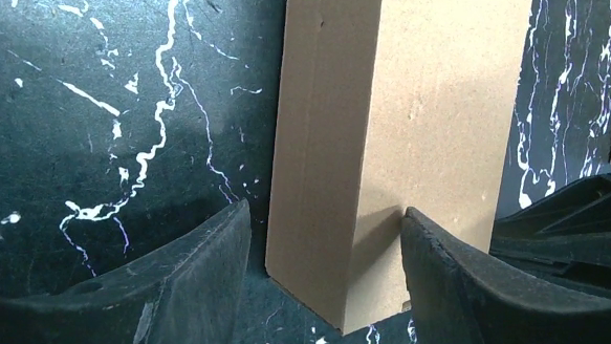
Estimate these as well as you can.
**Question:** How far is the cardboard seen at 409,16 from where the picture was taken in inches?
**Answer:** 5.1

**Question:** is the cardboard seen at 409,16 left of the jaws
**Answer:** no

